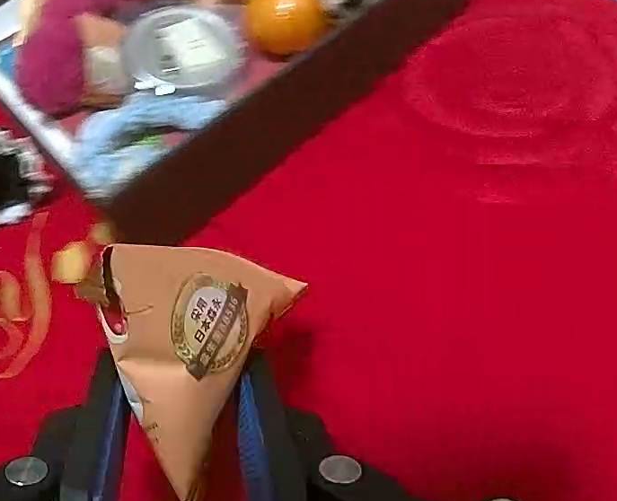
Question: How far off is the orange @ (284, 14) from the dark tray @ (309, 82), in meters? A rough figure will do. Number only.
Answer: 0.05

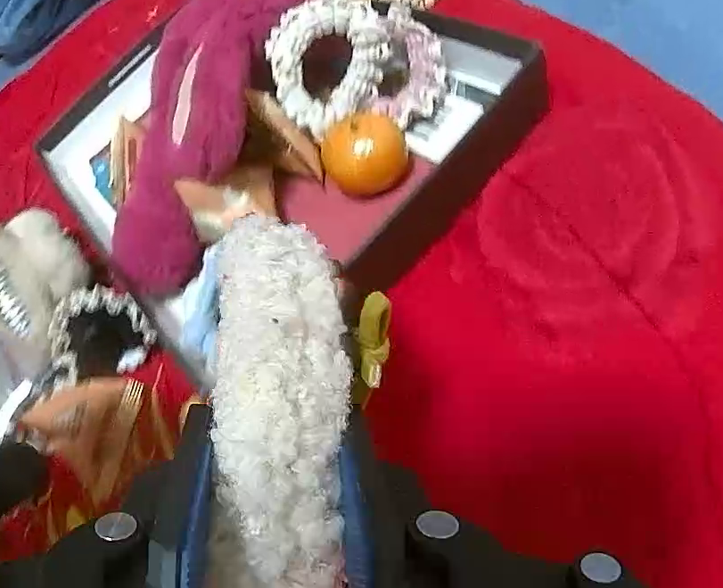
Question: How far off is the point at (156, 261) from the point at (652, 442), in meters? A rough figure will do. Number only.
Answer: 0.23

